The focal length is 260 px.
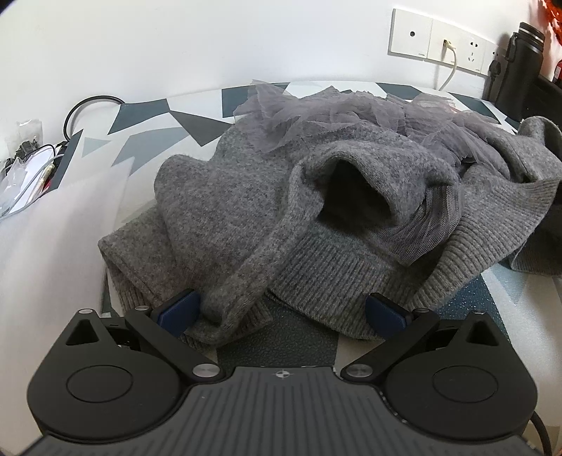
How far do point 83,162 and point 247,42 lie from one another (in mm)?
303

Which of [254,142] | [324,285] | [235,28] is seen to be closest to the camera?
[324,285]

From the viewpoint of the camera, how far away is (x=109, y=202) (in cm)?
22.2

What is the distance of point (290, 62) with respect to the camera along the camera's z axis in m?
0.36

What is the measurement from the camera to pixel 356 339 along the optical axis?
0.445 ft

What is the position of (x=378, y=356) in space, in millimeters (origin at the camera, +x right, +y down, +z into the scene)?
(28, 36, 66)

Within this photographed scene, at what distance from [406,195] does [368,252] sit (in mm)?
45

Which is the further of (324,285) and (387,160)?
(324,285)

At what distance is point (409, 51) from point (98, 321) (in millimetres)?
546

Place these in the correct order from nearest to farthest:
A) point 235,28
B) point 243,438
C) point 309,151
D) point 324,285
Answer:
point 243,438
point 324,285
point 309,151
point 235,28

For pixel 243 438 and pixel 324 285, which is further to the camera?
pixel 324 285

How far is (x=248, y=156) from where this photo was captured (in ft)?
0.65

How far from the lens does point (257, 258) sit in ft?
0.41

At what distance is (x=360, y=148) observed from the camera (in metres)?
0.12

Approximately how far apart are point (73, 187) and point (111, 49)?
23.8 cm

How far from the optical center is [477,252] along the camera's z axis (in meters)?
0.11

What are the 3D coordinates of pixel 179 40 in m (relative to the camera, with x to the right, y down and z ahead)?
(-0.157, -0.294, 0.302)

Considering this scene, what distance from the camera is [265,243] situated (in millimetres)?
130

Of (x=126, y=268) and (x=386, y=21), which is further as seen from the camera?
(x=386, y=21)

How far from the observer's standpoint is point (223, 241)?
0.442 ft

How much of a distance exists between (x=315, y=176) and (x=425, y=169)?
6.0cm

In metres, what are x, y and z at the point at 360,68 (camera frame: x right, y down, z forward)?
(0.138, -0.288, 0.381)

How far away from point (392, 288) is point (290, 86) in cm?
34.8
